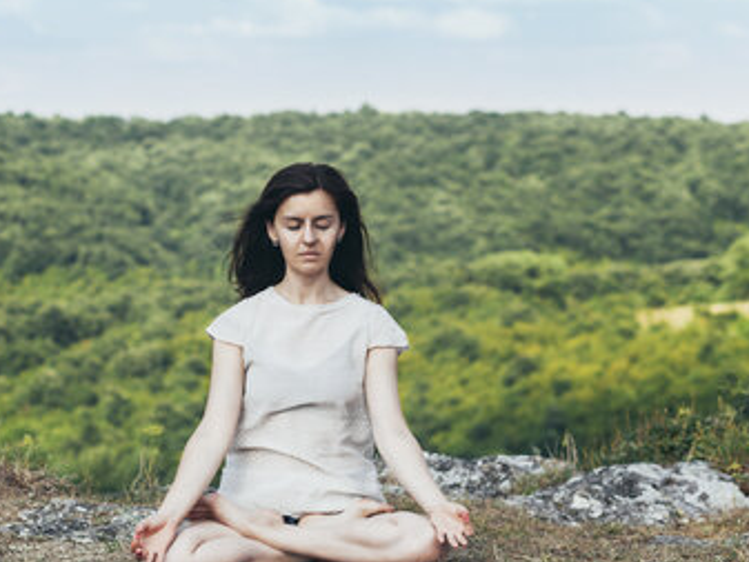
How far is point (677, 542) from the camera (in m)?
5.25
